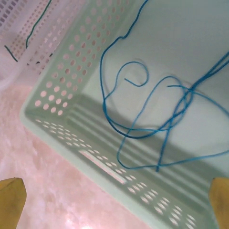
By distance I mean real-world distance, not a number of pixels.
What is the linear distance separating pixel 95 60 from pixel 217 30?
0.18 metres

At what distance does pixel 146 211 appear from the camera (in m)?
0.15

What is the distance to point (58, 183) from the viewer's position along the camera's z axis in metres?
0.29

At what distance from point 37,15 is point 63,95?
0.772 ft

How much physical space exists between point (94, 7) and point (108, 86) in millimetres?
111

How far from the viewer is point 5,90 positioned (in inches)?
15.31

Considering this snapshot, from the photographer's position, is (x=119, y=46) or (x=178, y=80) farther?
(x=119, y=46)

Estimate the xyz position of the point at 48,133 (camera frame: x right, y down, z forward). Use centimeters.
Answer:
(-7.6, 2.2, 21.6)

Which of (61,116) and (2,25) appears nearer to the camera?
(61,116)

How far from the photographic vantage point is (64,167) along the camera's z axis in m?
0.29

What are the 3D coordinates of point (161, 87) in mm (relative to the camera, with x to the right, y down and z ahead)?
(66, -38, 264)

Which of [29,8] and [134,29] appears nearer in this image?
[134,29]

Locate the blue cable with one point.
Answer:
(186, 98)

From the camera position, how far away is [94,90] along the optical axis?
11.99 inches

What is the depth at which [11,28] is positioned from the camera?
0.41 metres

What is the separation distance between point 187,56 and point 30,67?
0.685ft

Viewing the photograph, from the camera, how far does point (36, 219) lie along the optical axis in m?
0.29

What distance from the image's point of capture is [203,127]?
23.0 cm
